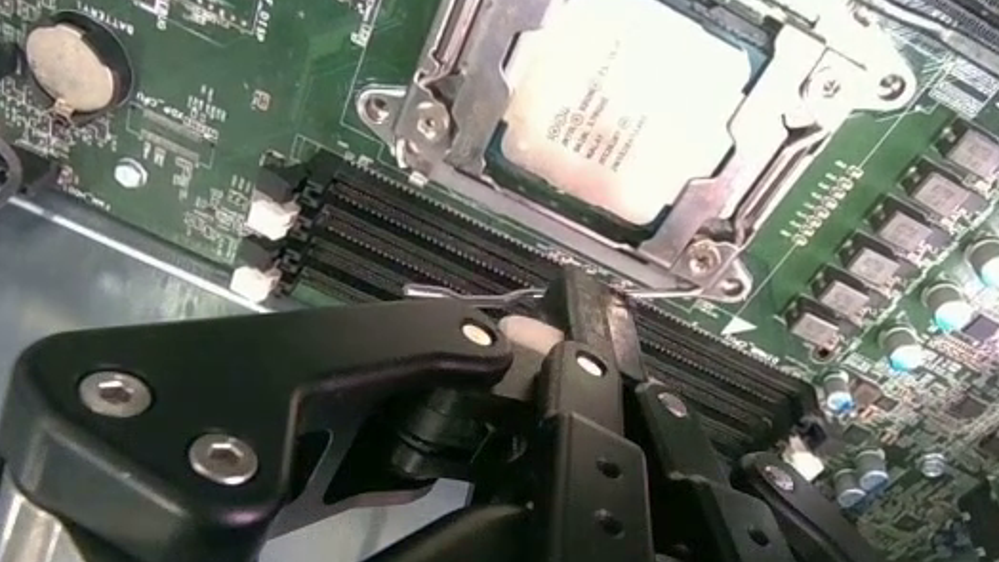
the chip located at (599, 126) measured width: 5 centimeters
distance camera to the chip located at (599, 126): 16 centimeters
